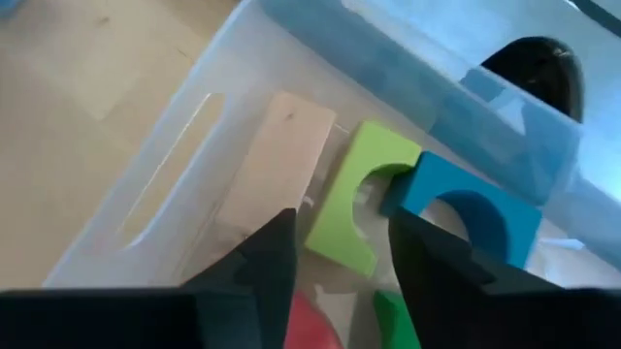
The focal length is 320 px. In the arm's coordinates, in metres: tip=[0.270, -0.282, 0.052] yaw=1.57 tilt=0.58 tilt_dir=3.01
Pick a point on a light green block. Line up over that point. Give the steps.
Light green block: at (339, 204)
Where the gripper would land: (333, 227)
Gap right in the image ≈ 0.002 m
Gap up in the image ≈ 0.009 m
Image right, in the arm's axes = (cos(yaw), sin(yaw)) = (cos(1.57), sin(1.57)) = (0.001, 1.000)
Image up, in the arm's axes = (-sin(yaw), cos(yaw)) = (-1.000, 0.001)
Move = gap right × image right + gap up × image up = 0.002 × (0.001, 1.000) + 0.009 × (-1.000, 0.001) = (-0.009, 0.002) m
New position = tip + move = (0.270, -0.282) + (-0.009, 0.002) = (0.261, -0.280) m
Distance to move = √((-0.009)² + 0.002²) = 0.009 m
Lined up before moving (within 0.02 m)? 0.009 < 0.02, so yes
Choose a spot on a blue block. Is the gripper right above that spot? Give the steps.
Blue block: at (466, 207)
Where the gripper would land: (333, 227)
Gap right in the image ≈ 0.068 m
Gap up in the image ≈ 0.010 m
Image right, in the arm's axes = (cos(yaw), sin(yaw)) = (cos(1.57), sin(1.57)) = (0.001, 1.000)
Image up, in the arm's axes = (-sin(yaw), cos(yaw)) = (-1.000, 0.001)
Move = gap right × image right + gap up × image up = 0.068 × (0.001, 1.000) + 0.010 × (-1.000, 0.001) = (-0.010, 0.068) m
New position = tip + move = (0.270, -0.282) + (-0.010, 0.068) = (0.260, -0.214) m
Distance to move = √((-0.010)² + 0.068²) = 0.069 m
Lined up (within 0.02 m)? 0.069 ≥ 0.02, so no
